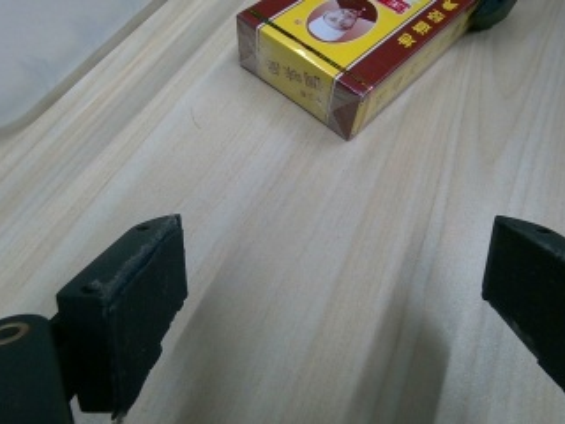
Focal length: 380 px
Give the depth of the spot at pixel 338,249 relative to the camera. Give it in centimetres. 12.4
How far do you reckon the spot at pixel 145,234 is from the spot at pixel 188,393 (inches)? 1.9
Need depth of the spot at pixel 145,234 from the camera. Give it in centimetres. 8.2
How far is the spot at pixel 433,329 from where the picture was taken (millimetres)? 113
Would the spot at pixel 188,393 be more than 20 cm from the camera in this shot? no
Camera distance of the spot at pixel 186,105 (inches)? 5.9
